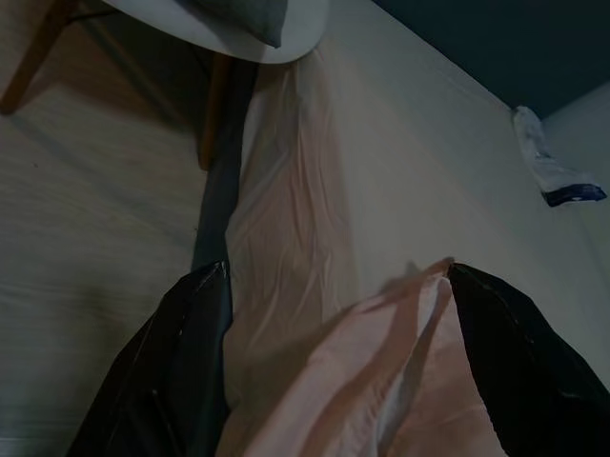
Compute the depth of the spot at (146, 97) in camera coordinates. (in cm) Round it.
The spot at (146, 97) sits about 89cm away.
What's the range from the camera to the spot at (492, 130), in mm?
About 913mm from the camera.
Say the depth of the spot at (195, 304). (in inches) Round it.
Roughly 3in from the viewpoint.
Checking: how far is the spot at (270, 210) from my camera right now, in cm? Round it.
Close to 53cm.
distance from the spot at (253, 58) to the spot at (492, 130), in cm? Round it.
Roughly 63cm.
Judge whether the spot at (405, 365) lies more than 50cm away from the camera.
No
